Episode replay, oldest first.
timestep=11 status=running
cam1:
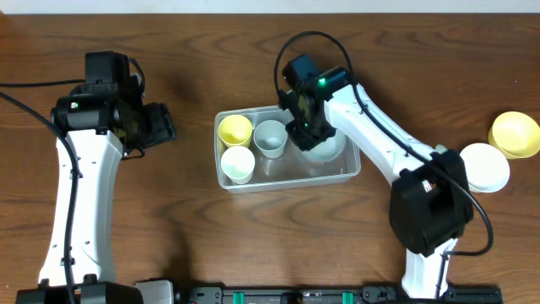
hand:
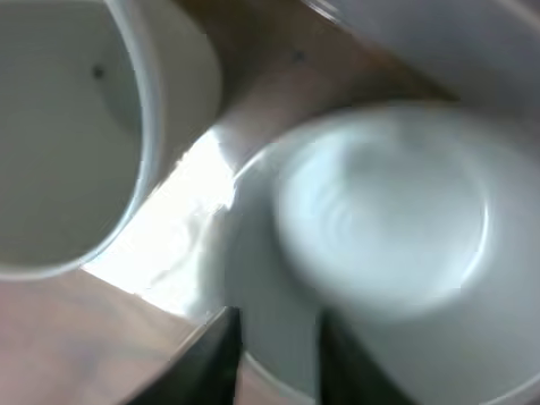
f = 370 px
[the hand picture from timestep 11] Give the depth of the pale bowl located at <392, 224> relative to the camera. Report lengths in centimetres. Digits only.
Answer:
15.4
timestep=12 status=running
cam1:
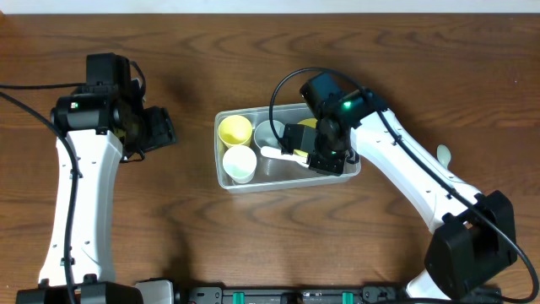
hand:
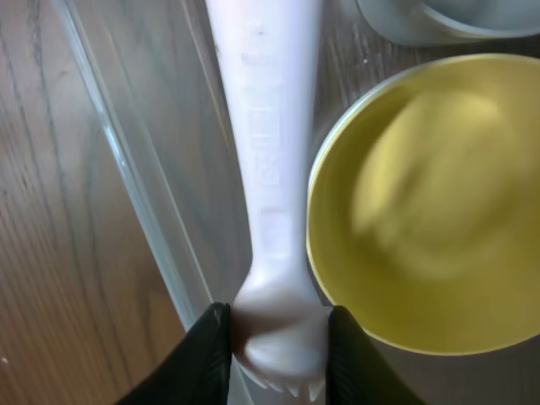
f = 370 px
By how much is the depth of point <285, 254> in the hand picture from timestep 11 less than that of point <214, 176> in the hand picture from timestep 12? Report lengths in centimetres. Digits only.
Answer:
4.0
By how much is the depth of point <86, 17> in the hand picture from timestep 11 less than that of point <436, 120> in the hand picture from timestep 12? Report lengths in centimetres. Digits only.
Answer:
3.7
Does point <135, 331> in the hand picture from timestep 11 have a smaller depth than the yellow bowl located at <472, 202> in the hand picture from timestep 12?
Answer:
no
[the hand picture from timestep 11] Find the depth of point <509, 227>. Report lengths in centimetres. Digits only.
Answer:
14.8
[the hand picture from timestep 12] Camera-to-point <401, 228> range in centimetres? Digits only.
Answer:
18.7
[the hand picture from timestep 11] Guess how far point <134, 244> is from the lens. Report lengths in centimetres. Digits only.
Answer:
18.5
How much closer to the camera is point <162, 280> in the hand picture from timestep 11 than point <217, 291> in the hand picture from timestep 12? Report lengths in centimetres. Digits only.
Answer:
3.7
